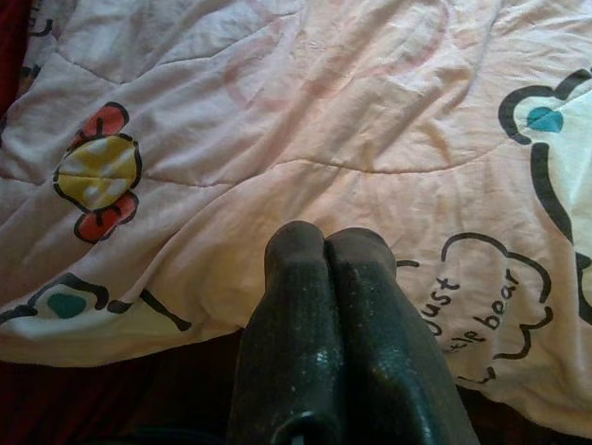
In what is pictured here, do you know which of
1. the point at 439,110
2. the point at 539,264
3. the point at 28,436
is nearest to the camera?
the point at 539,264

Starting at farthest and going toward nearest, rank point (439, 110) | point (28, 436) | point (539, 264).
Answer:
point (28, 436) > point (439, 110) > point (539, 264)

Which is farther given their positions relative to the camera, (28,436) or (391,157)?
(28,436)

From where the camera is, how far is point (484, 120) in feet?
0.941

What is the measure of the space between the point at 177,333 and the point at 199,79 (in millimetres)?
208

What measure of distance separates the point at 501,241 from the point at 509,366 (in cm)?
9.4

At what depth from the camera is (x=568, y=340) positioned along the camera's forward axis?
0.839 feet

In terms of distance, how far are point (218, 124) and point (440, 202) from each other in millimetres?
174

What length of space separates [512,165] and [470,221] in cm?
5.2

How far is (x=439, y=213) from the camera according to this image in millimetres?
272

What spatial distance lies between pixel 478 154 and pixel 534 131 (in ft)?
0.153

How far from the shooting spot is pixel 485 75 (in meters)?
0.299

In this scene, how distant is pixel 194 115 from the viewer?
29.6 cm

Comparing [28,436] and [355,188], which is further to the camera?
[28,436]

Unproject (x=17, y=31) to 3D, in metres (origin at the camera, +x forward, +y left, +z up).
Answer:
(0.386, 0.283, 0.194)

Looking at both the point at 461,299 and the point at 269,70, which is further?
the point at 269,70

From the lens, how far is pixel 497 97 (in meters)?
0.293

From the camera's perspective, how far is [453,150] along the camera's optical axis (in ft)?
0.922

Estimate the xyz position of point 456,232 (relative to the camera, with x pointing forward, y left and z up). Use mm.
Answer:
(269, -112, -7)

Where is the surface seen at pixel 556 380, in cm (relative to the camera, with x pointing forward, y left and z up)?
(26.8, -18.4, -11.2)

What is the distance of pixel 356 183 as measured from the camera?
0.271m

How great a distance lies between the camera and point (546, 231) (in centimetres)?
25.7

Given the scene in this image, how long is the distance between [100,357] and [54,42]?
0.941ft
